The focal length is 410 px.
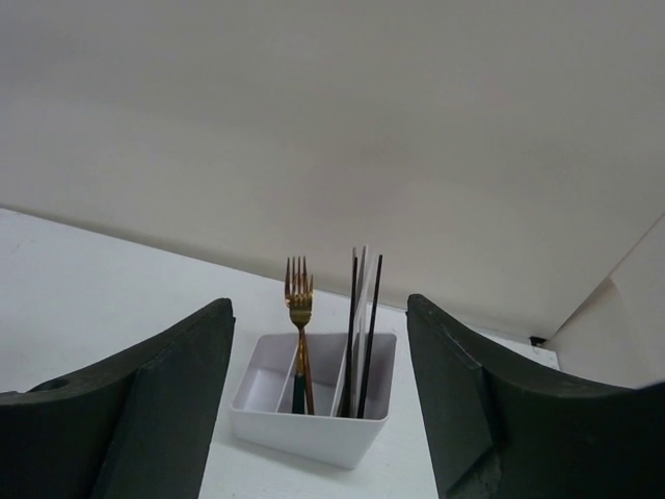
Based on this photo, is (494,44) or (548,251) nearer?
(494,44)

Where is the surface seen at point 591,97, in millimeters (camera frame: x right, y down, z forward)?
(241, -146, 381)

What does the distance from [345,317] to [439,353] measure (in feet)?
1.592

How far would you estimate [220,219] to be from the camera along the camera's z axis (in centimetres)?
57.8

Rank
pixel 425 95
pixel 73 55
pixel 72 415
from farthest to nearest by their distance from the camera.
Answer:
pixel 73 55 → pixel 425 95 → pixel 72 415

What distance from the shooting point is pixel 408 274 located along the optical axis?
0.583 metres

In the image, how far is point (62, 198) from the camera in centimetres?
60.6

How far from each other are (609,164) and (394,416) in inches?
14.37

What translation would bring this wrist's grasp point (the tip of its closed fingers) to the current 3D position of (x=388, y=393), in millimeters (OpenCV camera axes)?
(54, 109, 224)

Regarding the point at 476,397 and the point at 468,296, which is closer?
the point at 476,397

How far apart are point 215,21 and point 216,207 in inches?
9.35

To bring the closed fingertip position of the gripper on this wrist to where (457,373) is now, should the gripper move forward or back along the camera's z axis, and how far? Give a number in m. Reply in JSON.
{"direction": "back", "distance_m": 0.059}

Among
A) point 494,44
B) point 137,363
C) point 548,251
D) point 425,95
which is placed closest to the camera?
point 137,363

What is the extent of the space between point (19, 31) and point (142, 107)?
0.141m

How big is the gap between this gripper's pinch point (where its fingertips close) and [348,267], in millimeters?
447

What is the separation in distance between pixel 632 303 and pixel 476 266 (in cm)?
18.0

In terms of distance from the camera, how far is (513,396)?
62mm

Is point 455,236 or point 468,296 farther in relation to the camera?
point 468,296

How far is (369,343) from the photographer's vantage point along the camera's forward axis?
0.419 m

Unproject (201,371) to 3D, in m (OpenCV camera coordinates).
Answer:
(-0.037, 0.033, 0.113)

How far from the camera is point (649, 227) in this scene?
46.2 centimetres

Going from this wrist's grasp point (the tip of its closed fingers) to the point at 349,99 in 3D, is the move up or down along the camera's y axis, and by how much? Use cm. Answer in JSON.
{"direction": "up", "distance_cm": 17.8}

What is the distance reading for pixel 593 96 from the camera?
380 mm

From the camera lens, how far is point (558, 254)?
1.676 ft

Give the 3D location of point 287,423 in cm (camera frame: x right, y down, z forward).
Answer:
(-4.5, 16.3, 39.0)

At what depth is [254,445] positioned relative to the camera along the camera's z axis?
1.458 feet

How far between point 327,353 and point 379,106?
272mm
